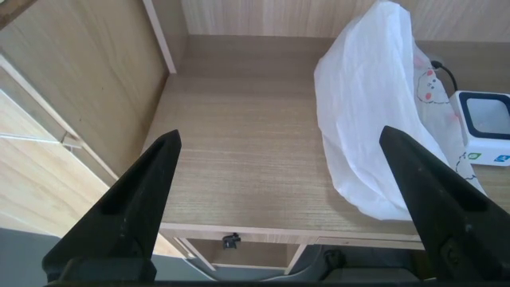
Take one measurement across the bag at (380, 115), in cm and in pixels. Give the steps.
Real span ≈ 21.4 cm
Opposite edges: (322, 136), (445, 92)
Apparent span = √((445 - 322)² + (136 - 92)²) = 131 px
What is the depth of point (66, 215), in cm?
63.8
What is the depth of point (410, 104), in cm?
29.6
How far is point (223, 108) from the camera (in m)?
0.499
